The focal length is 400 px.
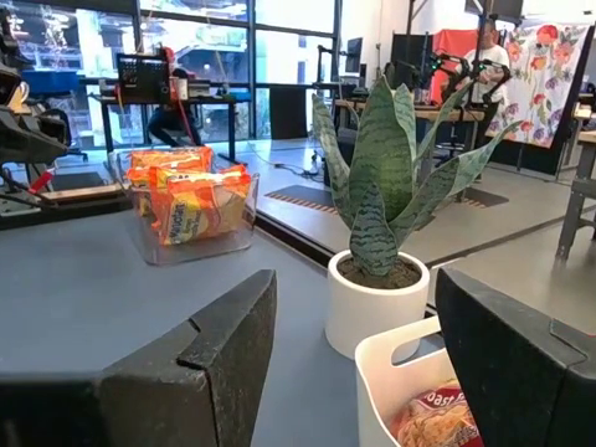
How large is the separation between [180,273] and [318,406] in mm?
230

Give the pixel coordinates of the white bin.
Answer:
[395, 360]

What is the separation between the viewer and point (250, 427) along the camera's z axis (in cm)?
8.3

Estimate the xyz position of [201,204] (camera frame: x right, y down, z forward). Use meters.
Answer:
(-0.122, -0.025, 0.530)

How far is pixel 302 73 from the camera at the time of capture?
485.5 centimetres

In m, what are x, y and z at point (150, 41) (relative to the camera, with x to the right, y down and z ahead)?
(-1.414, -1.762, 3.991)

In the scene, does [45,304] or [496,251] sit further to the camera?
[496,251]

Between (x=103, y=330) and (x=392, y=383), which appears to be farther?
(x=103, y=330)

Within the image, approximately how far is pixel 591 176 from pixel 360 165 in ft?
8.975

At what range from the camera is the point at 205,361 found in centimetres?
6.2

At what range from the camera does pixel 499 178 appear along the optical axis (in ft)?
13.898

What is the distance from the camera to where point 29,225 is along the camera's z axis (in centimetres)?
57.8

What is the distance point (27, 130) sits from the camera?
19.20 inches

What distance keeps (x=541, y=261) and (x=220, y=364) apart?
2.779m

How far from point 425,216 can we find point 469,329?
0.786 ft

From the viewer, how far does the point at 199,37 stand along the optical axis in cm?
418.9

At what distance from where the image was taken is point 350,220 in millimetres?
350

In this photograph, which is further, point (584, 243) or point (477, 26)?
point (477, 26)
